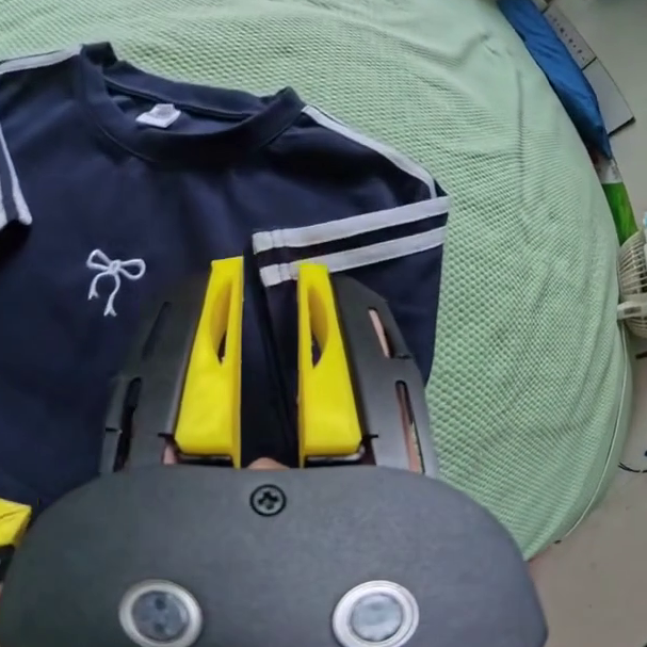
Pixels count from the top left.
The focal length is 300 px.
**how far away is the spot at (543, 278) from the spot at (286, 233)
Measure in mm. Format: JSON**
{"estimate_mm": 317}

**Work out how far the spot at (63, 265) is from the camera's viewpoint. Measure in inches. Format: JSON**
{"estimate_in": 5.2}

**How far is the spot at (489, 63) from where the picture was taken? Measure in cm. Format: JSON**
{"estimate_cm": 37.7}

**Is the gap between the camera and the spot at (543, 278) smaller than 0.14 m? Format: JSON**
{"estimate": false}

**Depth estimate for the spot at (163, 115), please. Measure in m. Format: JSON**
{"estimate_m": 0.157}

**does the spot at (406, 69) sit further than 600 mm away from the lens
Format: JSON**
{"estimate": false}

